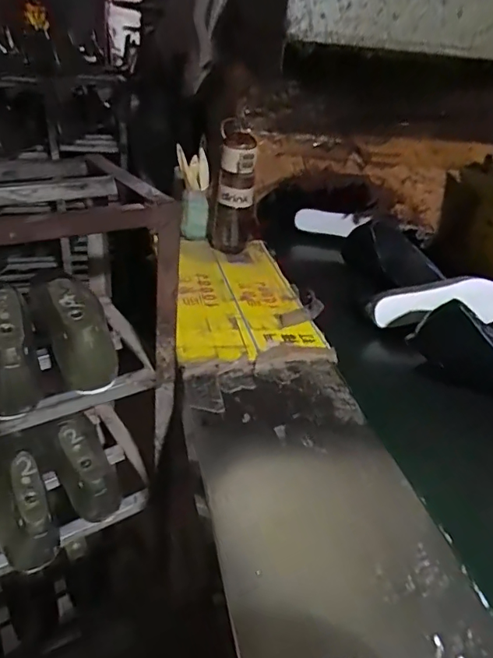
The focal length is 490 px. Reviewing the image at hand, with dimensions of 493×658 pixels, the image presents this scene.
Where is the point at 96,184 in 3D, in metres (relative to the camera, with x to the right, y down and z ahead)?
(-0.175, -0.169, 0.573)

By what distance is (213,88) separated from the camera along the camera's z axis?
0.972m

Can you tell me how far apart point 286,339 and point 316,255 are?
0.541 metres

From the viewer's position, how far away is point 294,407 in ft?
2.000

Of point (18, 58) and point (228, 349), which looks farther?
point (18, 58)

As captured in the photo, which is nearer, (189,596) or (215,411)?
(215,411)

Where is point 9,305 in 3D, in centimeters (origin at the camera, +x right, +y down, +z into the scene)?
(-26.3, -2.6, 54.1)

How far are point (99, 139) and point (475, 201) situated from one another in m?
1.359

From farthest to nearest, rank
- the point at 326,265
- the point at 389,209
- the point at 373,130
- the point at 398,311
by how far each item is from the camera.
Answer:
1. the point at 326,265
2. the point at 389,209
3. the point at 373,130
4. the point at 398,311

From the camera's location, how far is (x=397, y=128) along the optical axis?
3.202ft

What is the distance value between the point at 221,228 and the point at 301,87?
0.971ft

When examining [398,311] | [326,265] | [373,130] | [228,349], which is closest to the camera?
[228,349]

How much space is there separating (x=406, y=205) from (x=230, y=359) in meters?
0.639

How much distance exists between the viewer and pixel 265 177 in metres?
1.028

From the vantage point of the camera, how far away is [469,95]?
0.943m

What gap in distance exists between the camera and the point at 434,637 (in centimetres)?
38.7

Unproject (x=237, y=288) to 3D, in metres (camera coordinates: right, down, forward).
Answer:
(-0.016, -0.071, 0.860)

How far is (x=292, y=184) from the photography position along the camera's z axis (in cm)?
105.3

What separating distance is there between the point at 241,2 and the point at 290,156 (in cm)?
27.9

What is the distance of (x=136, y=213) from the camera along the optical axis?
1.646 ft

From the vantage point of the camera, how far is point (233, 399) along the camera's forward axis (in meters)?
0.608

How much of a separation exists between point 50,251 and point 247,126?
952mm

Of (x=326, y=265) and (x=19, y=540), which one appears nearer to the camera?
(x=19, y=540)
